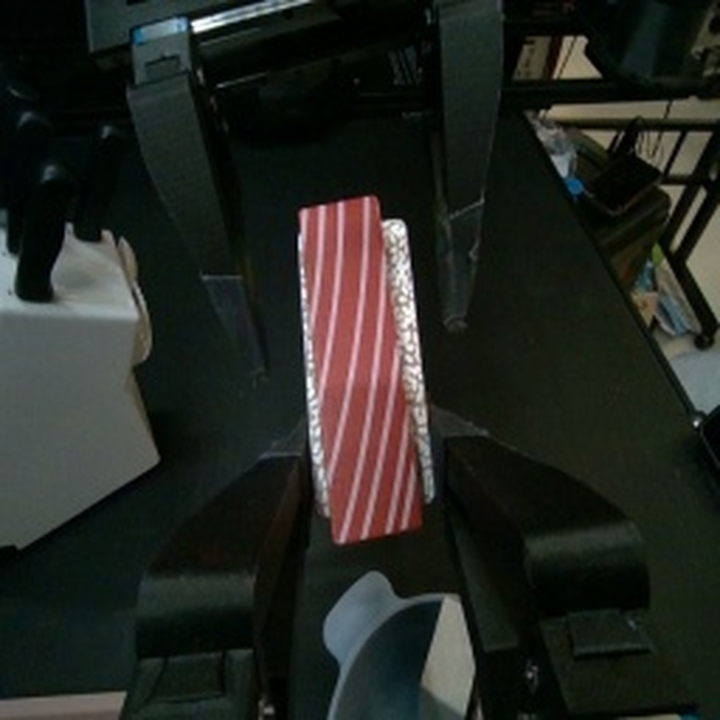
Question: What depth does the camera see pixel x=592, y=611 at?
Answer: 0.072 m

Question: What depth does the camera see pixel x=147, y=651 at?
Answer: 0.069 m

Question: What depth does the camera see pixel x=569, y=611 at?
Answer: 0.072 m

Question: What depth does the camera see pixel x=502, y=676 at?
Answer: 0.099 m

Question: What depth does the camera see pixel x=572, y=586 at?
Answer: 0.072 m

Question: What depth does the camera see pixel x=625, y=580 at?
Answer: 0.072 m

